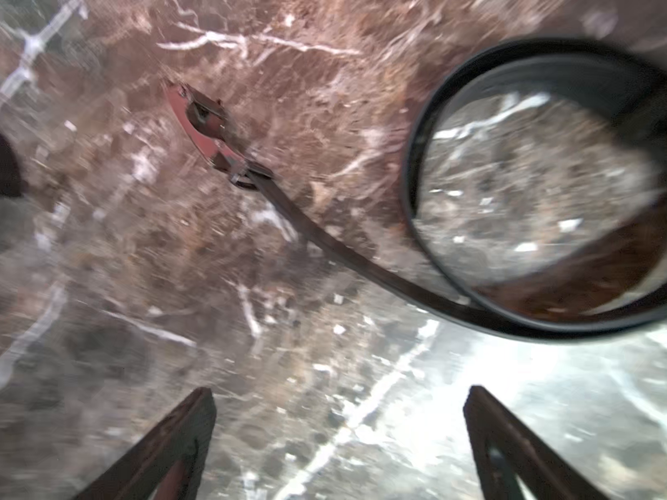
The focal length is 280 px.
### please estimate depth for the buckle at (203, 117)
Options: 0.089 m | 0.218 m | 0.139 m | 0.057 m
0.218 m

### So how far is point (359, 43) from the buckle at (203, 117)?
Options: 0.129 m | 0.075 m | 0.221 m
0.129 m

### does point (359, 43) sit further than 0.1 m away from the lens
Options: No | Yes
Yes

